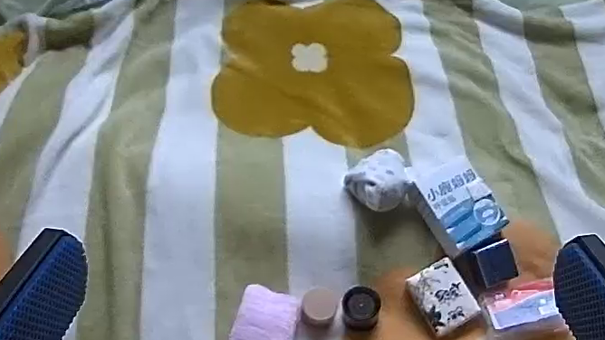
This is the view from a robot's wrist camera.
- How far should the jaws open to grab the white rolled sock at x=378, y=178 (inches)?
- I'd put it at 2.4 inches.
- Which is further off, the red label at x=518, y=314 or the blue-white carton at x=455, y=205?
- The blue-white carton sits farther back.
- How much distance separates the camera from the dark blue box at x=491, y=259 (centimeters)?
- It's roughly 48.0 centimeters from the lens.
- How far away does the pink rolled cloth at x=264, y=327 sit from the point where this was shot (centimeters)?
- Depth: 45.4 centimeters.
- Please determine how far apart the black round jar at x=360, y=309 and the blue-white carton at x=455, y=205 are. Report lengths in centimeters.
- Close to 13.7 centimeters.
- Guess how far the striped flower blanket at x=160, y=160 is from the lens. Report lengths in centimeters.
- 57.9 centimeters from the camera.
